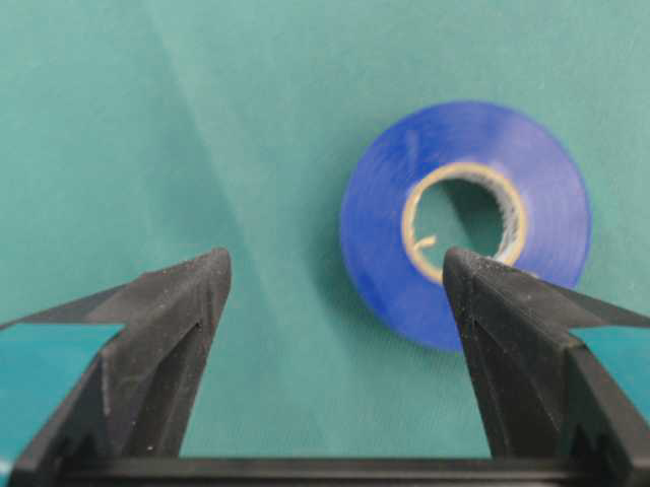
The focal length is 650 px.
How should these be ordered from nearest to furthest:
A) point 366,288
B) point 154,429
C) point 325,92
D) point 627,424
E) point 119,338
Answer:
point 627,424 < point 119,338 < point 154,429 < point 366,288 < point 325,92

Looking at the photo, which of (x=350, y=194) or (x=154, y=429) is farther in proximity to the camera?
(x=350, y=194)

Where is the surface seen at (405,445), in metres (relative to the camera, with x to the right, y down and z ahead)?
(0.030, 0.068, 0.212)

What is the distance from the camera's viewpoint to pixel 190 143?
21.8 cm

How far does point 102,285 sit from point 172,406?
0.10 meters

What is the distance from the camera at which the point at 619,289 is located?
209mm

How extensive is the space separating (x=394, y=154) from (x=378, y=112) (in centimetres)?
2.5

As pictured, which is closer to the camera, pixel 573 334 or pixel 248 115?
pixel 573 334

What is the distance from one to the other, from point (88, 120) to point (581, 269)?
0.545 ft

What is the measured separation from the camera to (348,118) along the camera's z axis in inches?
8.47

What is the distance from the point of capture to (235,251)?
216mm

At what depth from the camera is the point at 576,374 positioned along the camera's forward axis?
91 millimetres

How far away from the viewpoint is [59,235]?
219mm

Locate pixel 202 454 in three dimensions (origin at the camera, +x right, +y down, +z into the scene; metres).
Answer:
(-0.037, 0.072, 0.215)

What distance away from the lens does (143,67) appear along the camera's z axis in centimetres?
21.9

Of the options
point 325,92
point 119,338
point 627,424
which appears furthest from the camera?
point 325,92

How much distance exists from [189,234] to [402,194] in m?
0.07

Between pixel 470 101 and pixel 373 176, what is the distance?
36 millimetres

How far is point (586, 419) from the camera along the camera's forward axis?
0.09m

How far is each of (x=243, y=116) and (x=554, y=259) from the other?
0.11 m

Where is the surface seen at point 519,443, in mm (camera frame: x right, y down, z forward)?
(38, 39, 121)

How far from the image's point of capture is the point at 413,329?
7.65 inches

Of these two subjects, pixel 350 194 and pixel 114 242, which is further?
pixel 114 242
